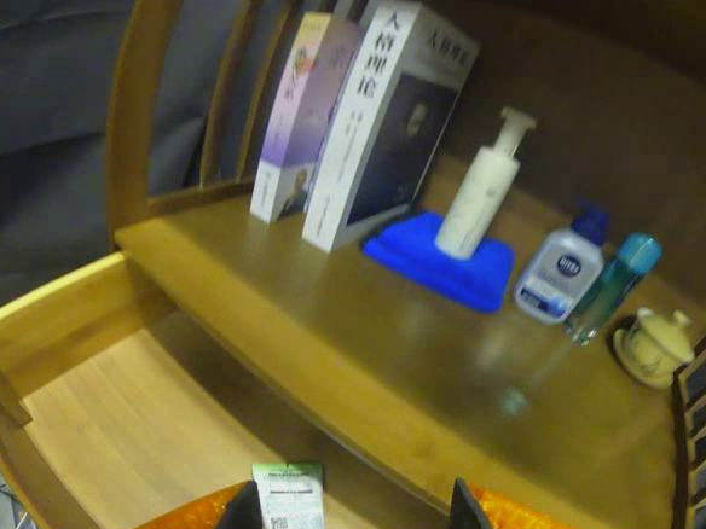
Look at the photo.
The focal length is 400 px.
The spot at pixel 94,359 is at a depth of 13 inches.
The teal bottle @ 613,285 appears at a camera distance of 12 inches.
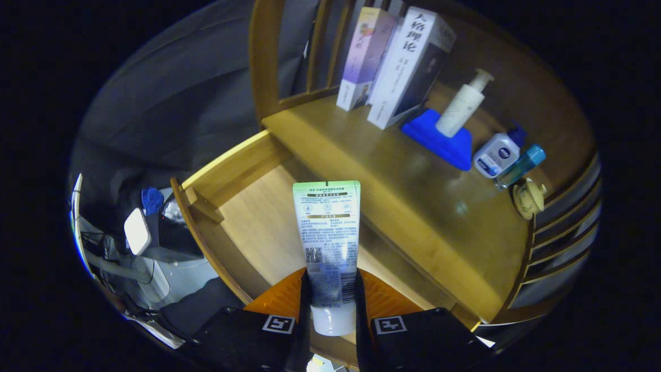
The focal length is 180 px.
The squeeze tube @ 328,241 is at a depth of 4 inches.
The white pump bottle @ 464,104 appears at a camera distance of 9 inches.
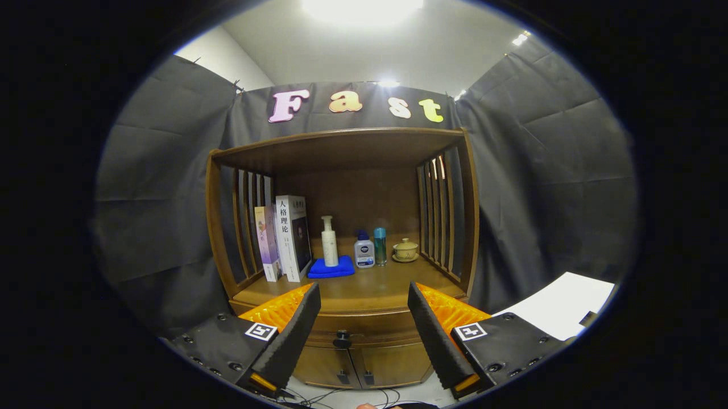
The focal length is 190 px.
The small blue-capped bottle @ 364,250 is at a depth of 22 inches.
The lidded cup @ 405,250 appears at a camera distance of 23 inches.
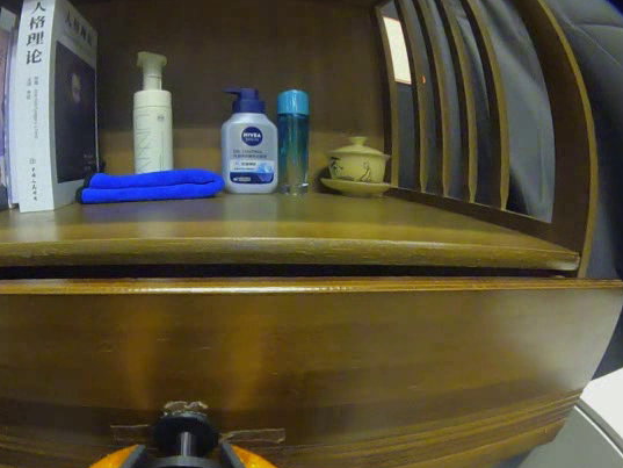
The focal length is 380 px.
The spot at pixel 247,65 is at a depth of 19 inches.
The blue cloth @ 153,186 appears at a camera distance of 13 inches.
